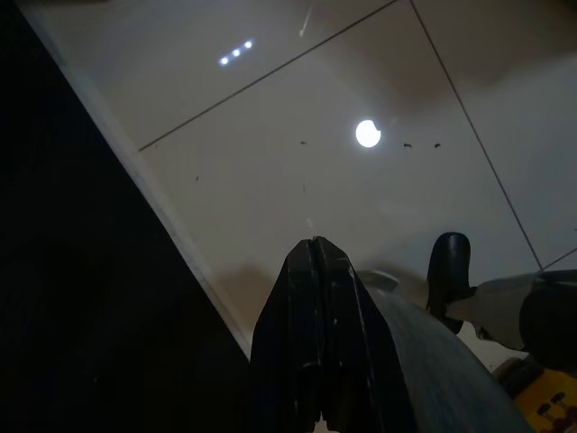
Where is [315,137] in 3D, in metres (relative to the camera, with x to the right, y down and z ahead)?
(0.037, -0.132, 0.618)

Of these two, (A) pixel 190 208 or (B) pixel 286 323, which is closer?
(B) pixel 286 323

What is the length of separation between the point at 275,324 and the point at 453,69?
674 mm

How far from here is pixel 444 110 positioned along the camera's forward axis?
629 mm

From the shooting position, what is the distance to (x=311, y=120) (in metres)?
0.616

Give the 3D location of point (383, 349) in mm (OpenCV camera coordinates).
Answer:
(17, 25, 69)

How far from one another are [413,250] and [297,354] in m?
0.612

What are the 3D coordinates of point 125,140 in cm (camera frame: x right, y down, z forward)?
(-26.8, -12.2, 59.0)

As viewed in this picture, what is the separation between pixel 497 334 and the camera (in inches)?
16.81

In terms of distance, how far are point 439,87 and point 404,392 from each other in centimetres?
65.7

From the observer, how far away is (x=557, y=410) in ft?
1.966

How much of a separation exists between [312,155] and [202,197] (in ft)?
0.638

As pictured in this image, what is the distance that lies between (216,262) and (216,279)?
0.029 m

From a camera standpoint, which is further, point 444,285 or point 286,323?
point 444,285

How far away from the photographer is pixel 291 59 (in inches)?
23.91

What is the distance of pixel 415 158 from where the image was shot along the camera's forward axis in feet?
2.066

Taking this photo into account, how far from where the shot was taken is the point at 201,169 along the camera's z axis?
60.6cm

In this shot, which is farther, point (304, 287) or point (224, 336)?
point (224, 336)

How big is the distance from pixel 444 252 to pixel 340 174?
0.220m

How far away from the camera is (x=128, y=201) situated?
59.2cm

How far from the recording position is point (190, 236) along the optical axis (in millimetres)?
606
